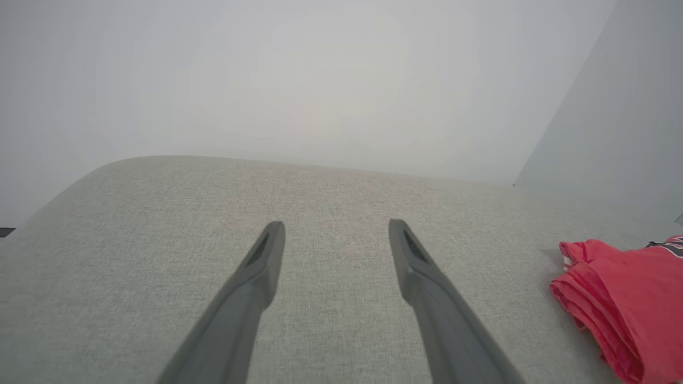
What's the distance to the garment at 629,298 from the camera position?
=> Its depth is about 20.8cm.
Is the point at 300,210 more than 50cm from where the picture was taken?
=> no
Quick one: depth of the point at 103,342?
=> Looks like 16.2cm.
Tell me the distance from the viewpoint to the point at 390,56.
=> Close to 51.3cm.
